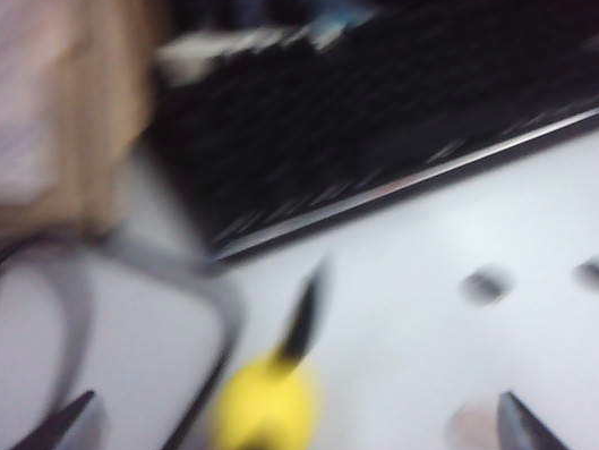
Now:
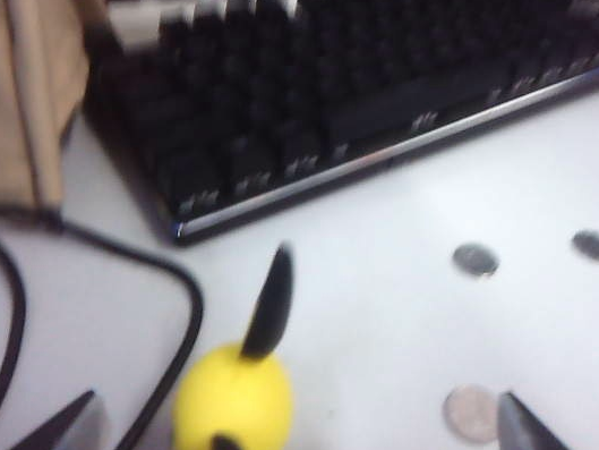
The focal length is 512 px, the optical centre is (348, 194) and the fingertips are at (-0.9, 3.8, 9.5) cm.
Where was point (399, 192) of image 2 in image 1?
[418, 219]
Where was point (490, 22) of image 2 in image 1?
[505, 60]
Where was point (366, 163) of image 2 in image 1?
[386, 192]
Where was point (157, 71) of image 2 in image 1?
[205, 108]
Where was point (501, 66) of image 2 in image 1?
[513, 102]
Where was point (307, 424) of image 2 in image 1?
[330, 432]
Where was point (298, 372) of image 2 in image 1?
[323, 384]
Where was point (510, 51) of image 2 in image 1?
[522, 88]
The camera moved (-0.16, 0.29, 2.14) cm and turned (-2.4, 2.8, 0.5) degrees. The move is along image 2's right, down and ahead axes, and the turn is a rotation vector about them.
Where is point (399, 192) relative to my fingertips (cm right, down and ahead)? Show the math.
Same point in image 1: (418, 219)
Lens distortion: small
With the camera's turn undone = (418, 219) rotated by (2.4, -2.8, -0.5) degrees = (393, 197)
Parallax in x = 393 - 399 = -6 px, too small to triangulate
Depth by eye ~ 24.5 cm
Right of the camera = (x - centre x) * depth / focal length = (399 - 348) * 24.5 / 512 = 2.4 cm
Down from the camera = (y - centre y) * depth / focal length = (192 - 194) * 24.5 / 512 = -0.1 cm
Offset = (right, down, depth) - fingertips = (2.4, -0.1, 24.5) - (-0.9, 3.8, 9.5) = (3.3, -3.9, 15.0) cm
If I closed now, would that point be between the fingertips? no
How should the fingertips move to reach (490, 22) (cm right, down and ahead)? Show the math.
Same point in image 1: (505, 60)
Lens distortion: small
With the camera's turn undone = (505, 60) rotated by (2.4, -2.8, -0.5) degrees = (478, 38)
Parallax in y = 38 - 22 = 16 px
Pixels from centre = 38 - 194 = -156 px
Depth = (focal length * move down - pixels from centre * move ahead) / parallax = (512 * 0.29 - (-156) * 2.14) / 16 = (148.48 - (-333.84)) / 16 = 482.32 / 16 = 30.1 cm
Right of the camera = (x - centre x) * depth / focal length = (490 - 348) * 30.1 / 512 = 8.3 cm
Down from the camera = (y - centre y) * depth / focal length = (22 - 194) * 30.1 / 512 = -10.1 cm
Offset = (right, down, depth) - fingertips = (8.3, -10.1, 30.1) - (-0.9, 3.8, 9.5) = (9.2, -13.9, 20.6) cm
If I closed now, would that point be between the fingertips? no
